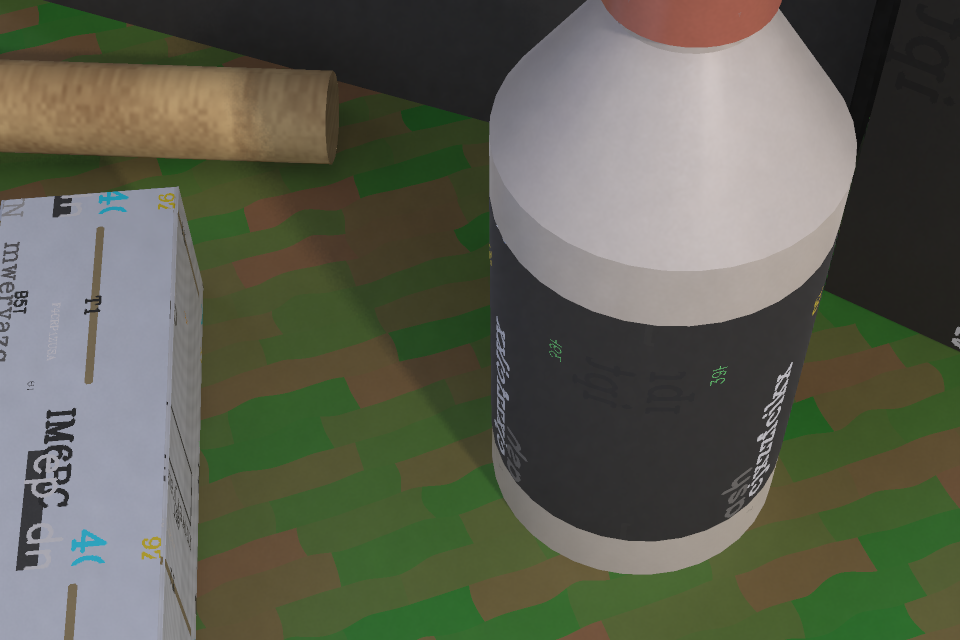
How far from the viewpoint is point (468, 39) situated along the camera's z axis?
1.319 feet

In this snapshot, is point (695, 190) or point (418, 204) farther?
point (418, 204)

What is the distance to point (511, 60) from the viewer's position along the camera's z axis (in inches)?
15.82

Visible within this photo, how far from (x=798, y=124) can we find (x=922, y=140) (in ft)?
0.298

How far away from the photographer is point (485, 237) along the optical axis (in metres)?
0.398

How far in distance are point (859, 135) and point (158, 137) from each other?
18.2 cm

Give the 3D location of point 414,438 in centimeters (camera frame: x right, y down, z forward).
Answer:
(-1.6, 2.8, 35.9)

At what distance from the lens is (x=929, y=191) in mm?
342

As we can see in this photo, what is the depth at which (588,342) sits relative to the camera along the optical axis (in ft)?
0.901

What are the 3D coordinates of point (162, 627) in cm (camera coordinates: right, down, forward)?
(-6.0, 5.8, 28.8)

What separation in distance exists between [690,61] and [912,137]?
0.362 feet

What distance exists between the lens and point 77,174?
413mm

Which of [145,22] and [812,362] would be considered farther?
[145,22]

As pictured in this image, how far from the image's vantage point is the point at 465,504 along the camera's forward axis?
0.348m

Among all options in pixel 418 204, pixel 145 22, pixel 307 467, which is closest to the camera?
pixel 307 467

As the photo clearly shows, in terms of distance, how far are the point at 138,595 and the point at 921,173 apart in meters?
0.191

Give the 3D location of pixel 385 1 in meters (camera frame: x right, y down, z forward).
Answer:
(-0.025, -0.085, 0.403)

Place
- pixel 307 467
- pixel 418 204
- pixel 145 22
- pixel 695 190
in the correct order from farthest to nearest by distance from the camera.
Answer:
pixel 145 22
pixel 418 204
pixel 307 467
pixel 695 190

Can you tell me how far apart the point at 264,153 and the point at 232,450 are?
0.087m

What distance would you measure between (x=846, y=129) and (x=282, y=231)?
0.177m

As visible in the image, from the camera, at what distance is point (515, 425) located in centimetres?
31.7

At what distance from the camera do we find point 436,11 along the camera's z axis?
15.70 inches

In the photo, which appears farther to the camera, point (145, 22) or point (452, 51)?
point (145, 22)
